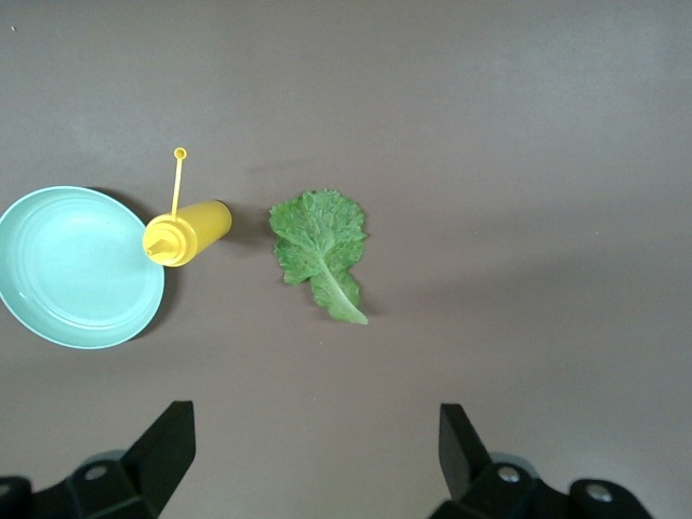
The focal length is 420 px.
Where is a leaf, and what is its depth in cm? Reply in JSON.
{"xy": [318, 224], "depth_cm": 49.6}
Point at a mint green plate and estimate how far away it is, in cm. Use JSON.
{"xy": [80, 283], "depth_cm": 51.3}
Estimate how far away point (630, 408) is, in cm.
58.7
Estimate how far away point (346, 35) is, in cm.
46.3
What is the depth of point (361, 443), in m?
0.586
